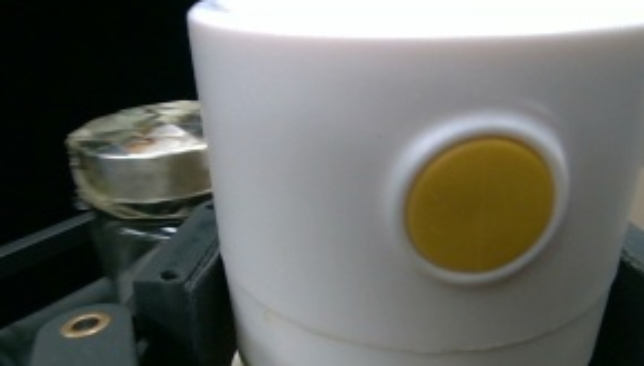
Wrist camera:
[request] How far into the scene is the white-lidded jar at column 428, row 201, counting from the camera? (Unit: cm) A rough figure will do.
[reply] Somewhere near 5 cm.
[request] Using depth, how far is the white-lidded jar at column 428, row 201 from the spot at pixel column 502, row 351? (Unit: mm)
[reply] Roughly 26 mm.
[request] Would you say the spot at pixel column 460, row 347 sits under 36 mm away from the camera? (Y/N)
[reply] N
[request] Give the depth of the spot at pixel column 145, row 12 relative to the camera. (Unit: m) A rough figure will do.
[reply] 1.28 m or so.
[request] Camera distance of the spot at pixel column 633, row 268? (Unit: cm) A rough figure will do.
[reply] About 8 cm.
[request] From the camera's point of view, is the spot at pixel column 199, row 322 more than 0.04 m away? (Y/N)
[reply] Y
